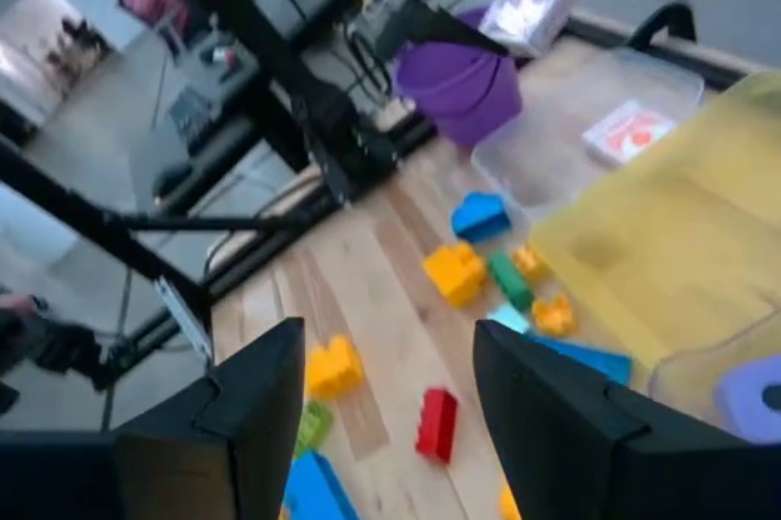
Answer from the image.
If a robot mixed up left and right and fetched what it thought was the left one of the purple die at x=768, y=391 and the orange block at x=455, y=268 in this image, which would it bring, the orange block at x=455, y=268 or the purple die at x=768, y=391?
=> the purple die
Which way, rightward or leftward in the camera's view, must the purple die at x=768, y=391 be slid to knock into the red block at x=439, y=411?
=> leftward
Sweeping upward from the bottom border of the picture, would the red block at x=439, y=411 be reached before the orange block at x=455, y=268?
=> yes
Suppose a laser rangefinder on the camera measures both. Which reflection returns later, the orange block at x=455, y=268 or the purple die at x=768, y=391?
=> the orange block
